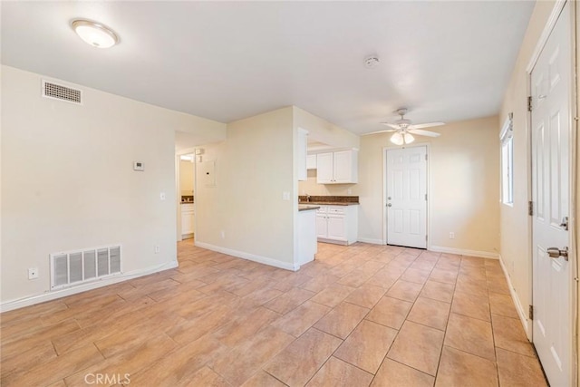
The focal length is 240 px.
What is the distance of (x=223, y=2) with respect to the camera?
1.66 m

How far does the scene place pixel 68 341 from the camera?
6.50ft

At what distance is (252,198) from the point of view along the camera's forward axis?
4230 mm

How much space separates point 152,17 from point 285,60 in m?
1.15

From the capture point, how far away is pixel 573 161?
3.68 feet

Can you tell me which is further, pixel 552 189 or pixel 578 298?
pixel 552 189

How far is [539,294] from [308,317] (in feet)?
5.85

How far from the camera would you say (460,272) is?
354cm

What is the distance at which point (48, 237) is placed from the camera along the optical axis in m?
2.72

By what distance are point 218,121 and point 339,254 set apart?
338cm

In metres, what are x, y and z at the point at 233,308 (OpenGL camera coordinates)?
(-0.59, -1.21, -2.52)

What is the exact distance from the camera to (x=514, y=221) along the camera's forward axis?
2.59m

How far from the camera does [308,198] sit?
6.29m

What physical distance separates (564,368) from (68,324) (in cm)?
363

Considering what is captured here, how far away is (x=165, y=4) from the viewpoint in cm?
167

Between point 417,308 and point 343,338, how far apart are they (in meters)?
1.00

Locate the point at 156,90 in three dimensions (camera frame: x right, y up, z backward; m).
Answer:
(-1.71, 1.32, -3.08)

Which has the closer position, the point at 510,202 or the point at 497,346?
the point at 497,346

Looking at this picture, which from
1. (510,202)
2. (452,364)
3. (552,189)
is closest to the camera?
(552,189)

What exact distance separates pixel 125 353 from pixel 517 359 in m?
2.88

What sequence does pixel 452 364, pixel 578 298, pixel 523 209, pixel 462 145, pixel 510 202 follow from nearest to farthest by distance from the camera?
1. pixel 578 298
2. pixel 452 364
3. pixel 523 209
4. pixel 510 202
5. pixel 462 145

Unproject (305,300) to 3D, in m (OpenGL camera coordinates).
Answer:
(0.18, -1.20, -2.70)

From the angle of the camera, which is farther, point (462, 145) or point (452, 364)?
point (462, 145)
